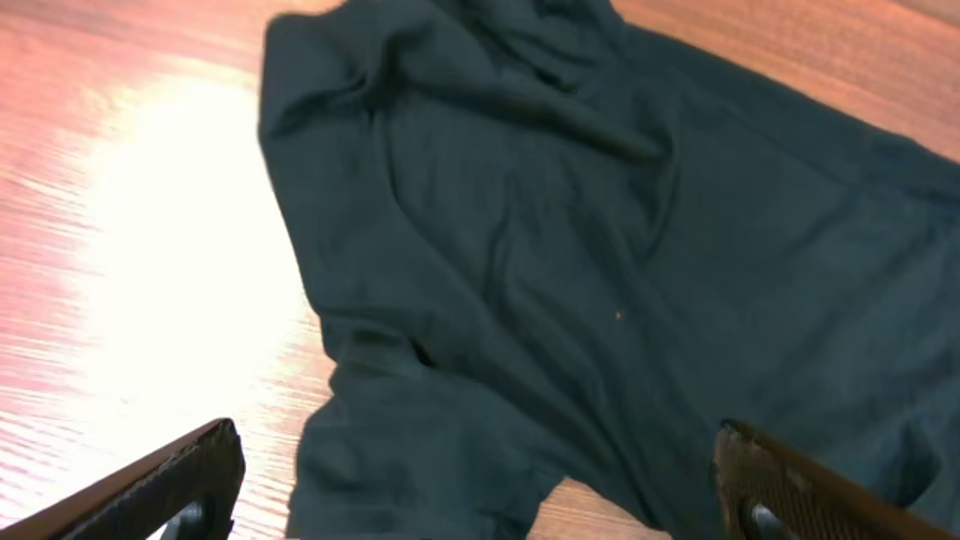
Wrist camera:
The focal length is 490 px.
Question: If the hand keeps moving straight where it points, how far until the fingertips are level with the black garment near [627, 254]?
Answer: about 251mm

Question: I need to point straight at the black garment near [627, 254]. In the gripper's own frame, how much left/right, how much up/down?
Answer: right: 106mm, down: 72mm

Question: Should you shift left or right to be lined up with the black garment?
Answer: right

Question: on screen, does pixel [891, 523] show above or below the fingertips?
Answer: below

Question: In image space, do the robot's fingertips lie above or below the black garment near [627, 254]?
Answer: below

